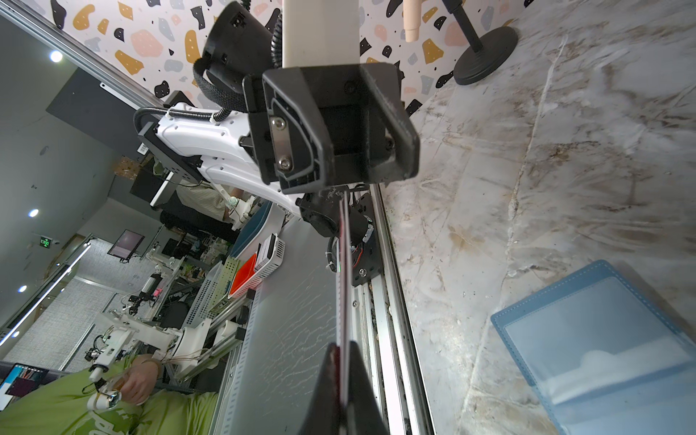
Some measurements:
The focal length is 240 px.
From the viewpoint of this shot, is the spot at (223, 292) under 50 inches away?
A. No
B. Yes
B
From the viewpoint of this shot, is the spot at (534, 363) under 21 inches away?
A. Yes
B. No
A
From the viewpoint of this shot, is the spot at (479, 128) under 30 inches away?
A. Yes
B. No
A
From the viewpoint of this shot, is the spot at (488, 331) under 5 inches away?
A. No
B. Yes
A
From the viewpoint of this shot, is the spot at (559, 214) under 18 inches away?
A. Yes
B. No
A
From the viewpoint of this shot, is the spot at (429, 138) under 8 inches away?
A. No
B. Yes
A
